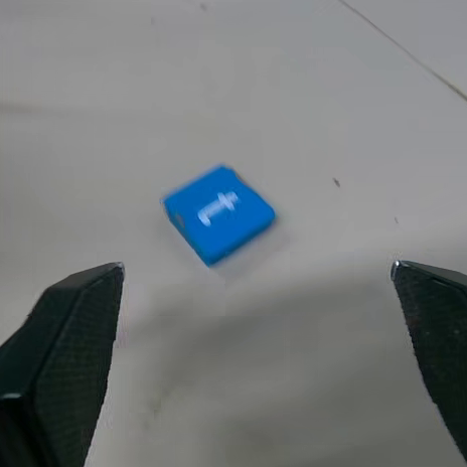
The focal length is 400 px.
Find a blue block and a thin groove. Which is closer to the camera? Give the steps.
Blue block: pixel (217, 212), depth ≈ 14.0 cm
Thin groove: pixel (450, 85), depth ≈ 19.0 cm
Depths: 14.0 < 19.0
Closer: blue block
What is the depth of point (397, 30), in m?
0.22
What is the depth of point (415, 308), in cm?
9.0
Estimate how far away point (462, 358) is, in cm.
7.3
